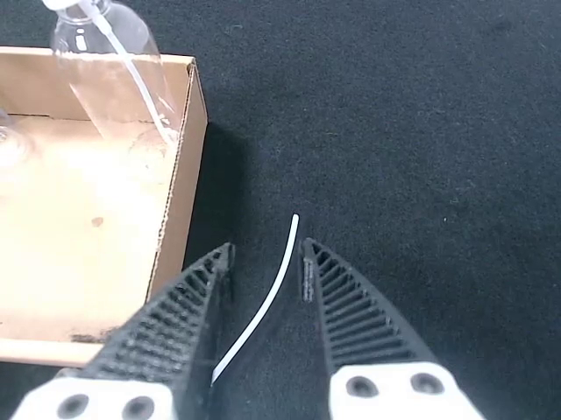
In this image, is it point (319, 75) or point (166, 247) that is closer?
point (166, 247)

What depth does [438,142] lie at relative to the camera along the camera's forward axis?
23.8 cm

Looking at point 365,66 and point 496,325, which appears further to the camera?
point 365,66

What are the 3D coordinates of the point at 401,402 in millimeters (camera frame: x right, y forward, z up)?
(25, 79, -39)

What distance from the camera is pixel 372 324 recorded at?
0.331 ft

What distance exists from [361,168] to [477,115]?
0.083 metres

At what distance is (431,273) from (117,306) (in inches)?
6.30

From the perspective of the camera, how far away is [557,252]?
0.206 meters

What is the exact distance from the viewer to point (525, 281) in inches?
7.87

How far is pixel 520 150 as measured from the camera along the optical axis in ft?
0.767

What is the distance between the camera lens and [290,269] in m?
0.207

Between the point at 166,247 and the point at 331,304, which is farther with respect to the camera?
the point at 166,247

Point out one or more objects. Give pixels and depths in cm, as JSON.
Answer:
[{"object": "thin white dip tube", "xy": [263, 306], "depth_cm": 19.8}, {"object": "capped bottle", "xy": [113, 61], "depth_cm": 15.5}, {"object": "box wall", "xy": [180, 192], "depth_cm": 19.1}]

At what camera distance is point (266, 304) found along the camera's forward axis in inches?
7.83

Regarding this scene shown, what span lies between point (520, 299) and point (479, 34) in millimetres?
185

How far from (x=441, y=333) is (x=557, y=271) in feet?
0.230

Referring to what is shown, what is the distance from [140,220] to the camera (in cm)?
22.2

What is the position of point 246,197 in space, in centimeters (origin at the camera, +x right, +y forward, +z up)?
(-1.6, 22.6, 0.4)
